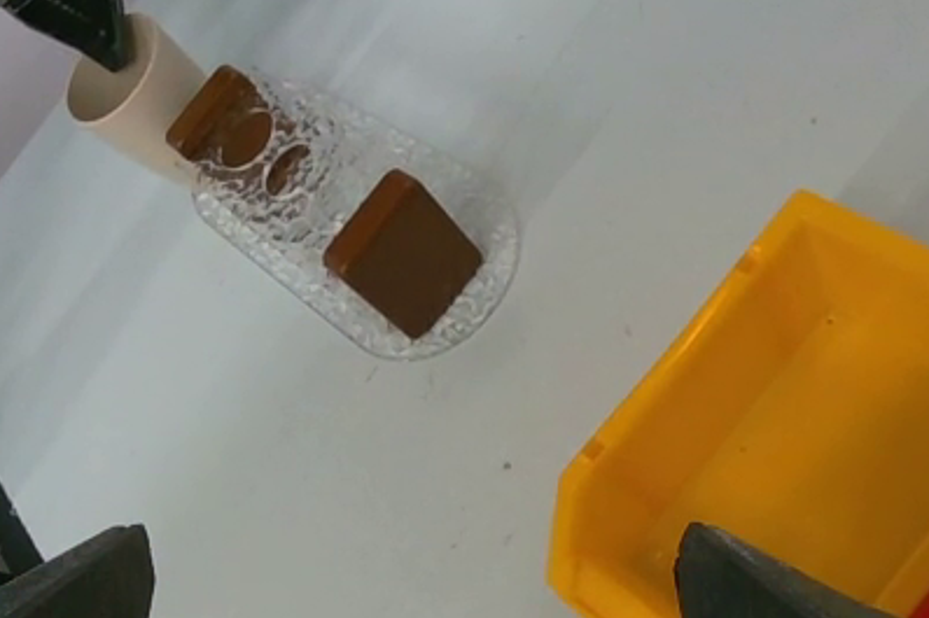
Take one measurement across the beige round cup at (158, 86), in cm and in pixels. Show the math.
True size ≈ 6.8 cm
Edges: (119, 147), (182, 52)
Size in pixels = √((182 - 119)² + (147 - 52)²) = 114 px
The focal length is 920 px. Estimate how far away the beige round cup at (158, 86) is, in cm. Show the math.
Distance from the camera = focal length · true size / size in pixels = 920 · 6.8 / 114 = 54.9 cm
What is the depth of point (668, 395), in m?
0.340
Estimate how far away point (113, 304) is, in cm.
65.1
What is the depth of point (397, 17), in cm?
59.8
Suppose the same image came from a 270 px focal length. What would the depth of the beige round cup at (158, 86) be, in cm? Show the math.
Distance from the camera = focal length · true size / size in pixels = 270 · 6.8 / 114 = 16.1 cm
